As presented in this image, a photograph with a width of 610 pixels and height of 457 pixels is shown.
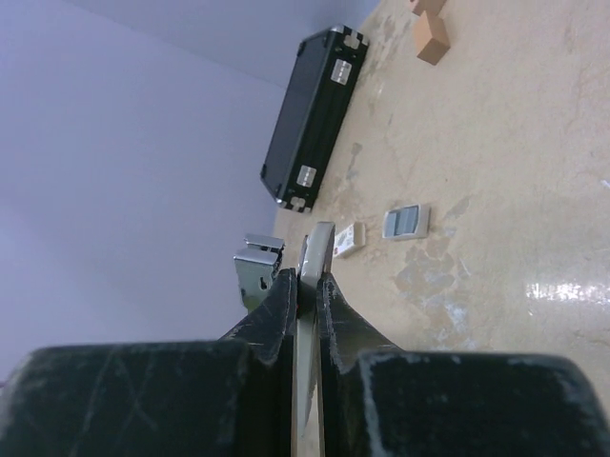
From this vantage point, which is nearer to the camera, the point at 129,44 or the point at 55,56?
the point at 55,56

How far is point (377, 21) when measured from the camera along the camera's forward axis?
563mm

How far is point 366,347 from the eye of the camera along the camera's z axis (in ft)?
0.249

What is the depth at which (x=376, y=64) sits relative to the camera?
537 mm

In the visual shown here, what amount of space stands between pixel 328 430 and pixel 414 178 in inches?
14.00

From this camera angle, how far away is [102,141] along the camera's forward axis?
753 millimetres

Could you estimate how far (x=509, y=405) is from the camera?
0.031 metres

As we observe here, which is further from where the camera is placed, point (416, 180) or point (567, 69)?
point (416, 180)

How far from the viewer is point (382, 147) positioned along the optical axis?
18.36 inches

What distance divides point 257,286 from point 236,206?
71.5 centimetres

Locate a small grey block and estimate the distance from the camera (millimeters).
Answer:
[405, 222], 368 millimeters

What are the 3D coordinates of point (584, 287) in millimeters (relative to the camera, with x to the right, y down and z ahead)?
(157, 30, 214)

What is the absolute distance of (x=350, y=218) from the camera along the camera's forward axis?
1.658 feet

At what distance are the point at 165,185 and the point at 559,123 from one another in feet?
2.382

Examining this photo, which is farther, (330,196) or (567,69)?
(330,196)

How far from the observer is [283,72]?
85.8 centimetres

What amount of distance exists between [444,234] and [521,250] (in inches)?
3.13

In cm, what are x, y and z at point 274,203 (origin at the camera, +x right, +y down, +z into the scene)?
(-9.0, -7.3, 88.3)
